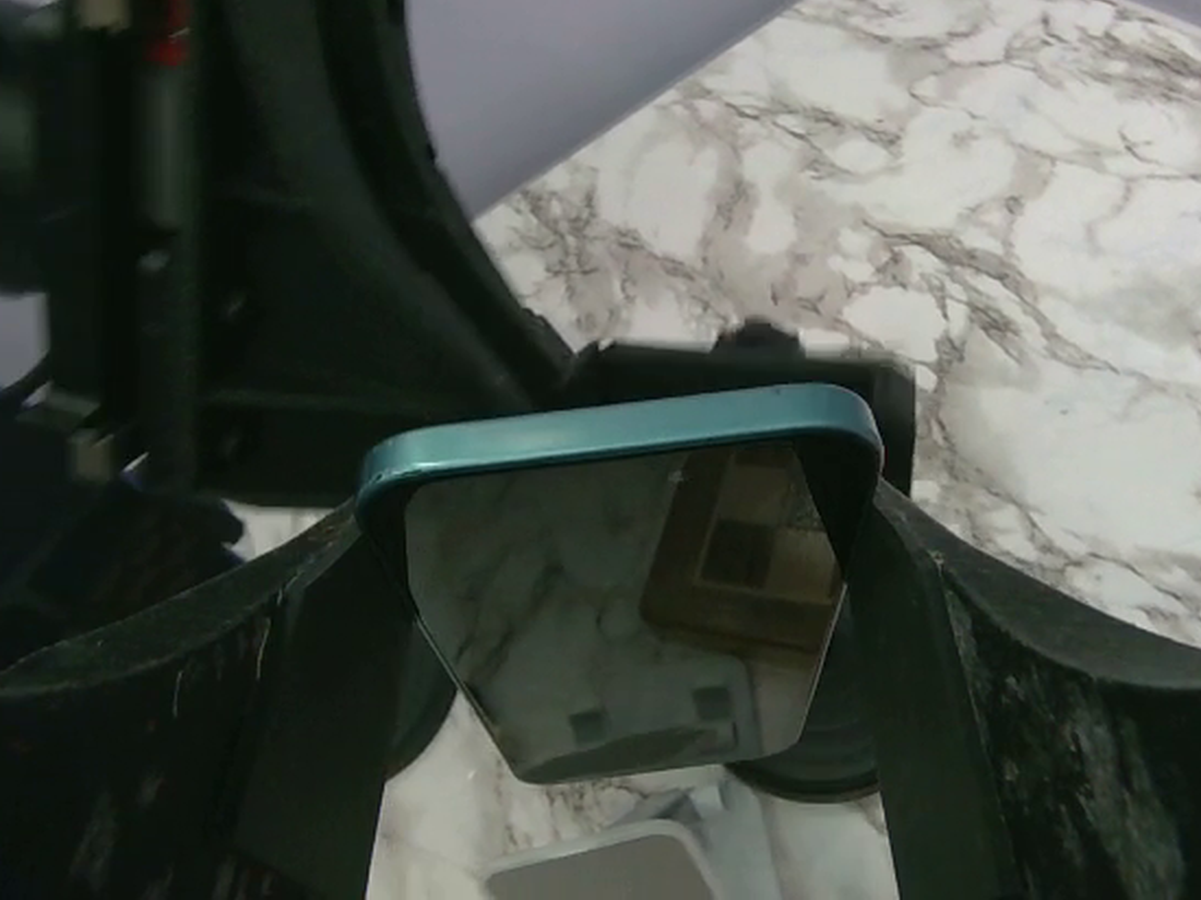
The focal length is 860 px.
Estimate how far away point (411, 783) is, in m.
0.390
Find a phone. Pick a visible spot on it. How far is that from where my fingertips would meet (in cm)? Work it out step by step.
Where the fingertips would meet: pixel (636, 494), depth ≈ 14.9 cm
Phone: pixel (619, 573), depth ≈ 12.7 cm
Forward = object depth - fingertip depth = 12.7 - 14.9 = -2.2 cm
Right of the fingertips ≈ -0.2 cm
Down from the fingertips ≈ 0.9 cm
Total distance = √(forward² + right² + down²) = √((-2.2)² + (-0.2)² + 0.9²) = 2.4 cm
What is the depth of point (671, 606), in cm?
13.5
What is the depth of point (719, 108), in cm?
58.1
